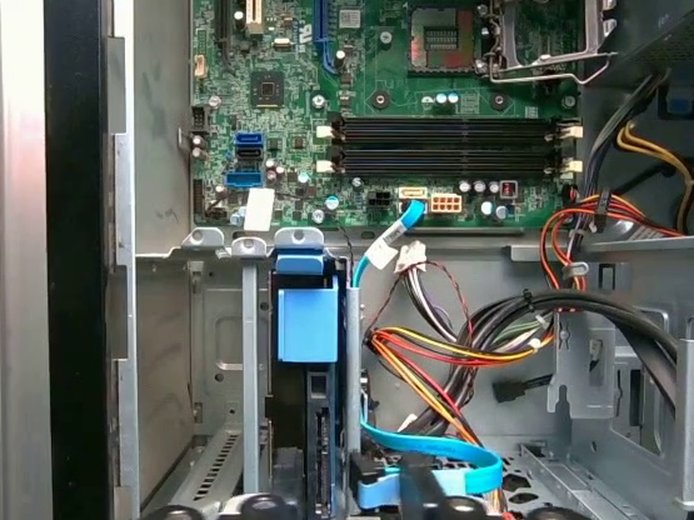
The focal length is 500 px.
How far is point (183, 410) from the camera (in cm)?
29.5
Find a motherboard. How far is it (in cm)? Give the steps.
Pixel: (345, 94)
Edges: (193, 101), (578, 101)
Span in the image = 578 - 193 = 385 px
Physical span ≈ 24.2 cm
Distance = focal length * physical span / span in the image = 500 * 24.2 / 385 = 31.4 cm
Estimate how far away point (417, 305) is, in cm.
29.8
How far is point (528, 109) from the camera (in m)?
0.31
